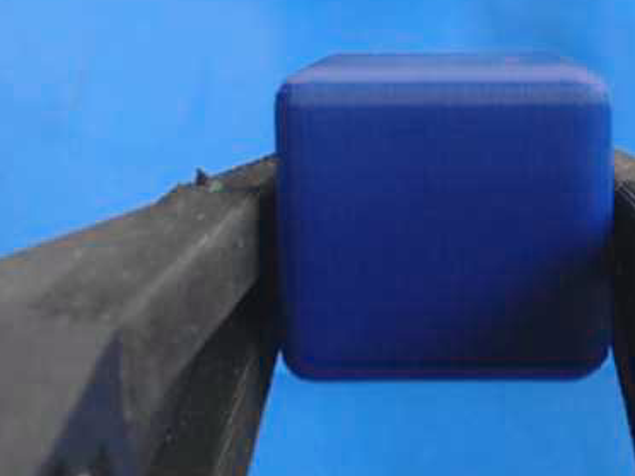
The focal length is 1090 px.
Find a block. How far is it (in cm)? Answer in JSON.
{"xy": [442, 215], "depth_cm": 13.4}
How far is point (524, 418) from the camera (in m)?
0.423
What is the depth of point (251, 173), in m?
0.146
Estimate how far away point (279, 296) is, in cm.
14.0
